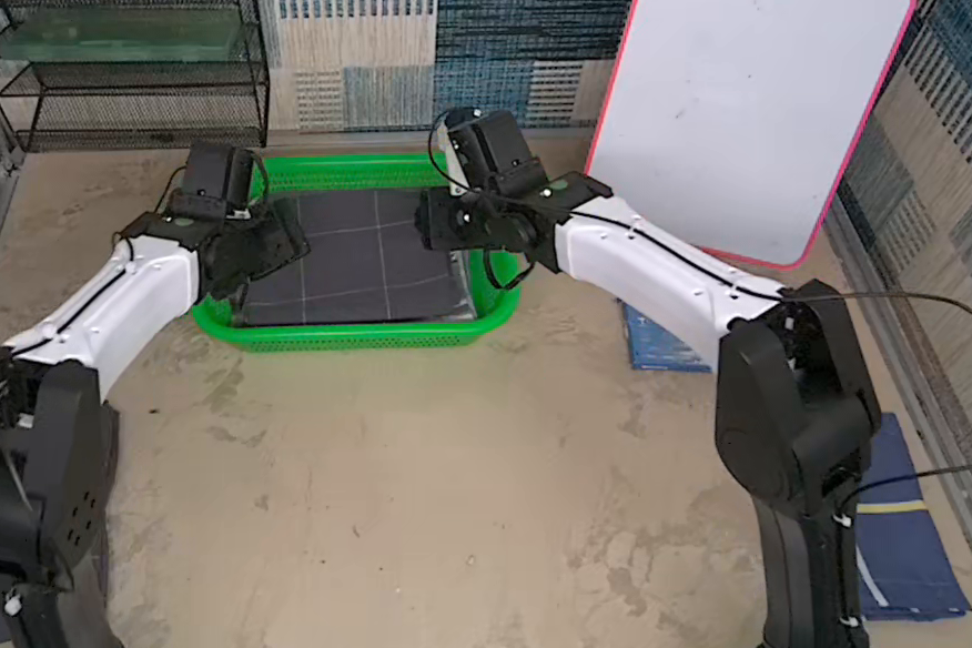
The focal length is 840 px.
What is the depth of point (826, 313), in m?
0.55
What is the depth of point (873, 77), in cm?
91.2
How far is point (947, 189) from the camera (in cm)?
98.0
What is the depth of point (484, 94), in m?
1.22
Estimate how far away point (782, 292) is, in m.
0.56
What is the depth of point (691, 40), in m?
0.96
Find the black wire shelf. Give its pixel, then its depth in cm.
(171, 60), 94.8 cm
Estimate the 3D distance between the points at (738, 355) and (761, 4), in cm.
52.0
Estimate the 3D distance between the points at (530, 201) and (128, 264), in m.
0.33
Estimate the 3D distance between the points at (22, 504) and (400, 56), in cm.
85.0
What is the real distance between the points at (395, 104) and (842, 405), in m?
0.79
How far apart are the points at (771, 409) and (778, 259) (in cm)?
54.3
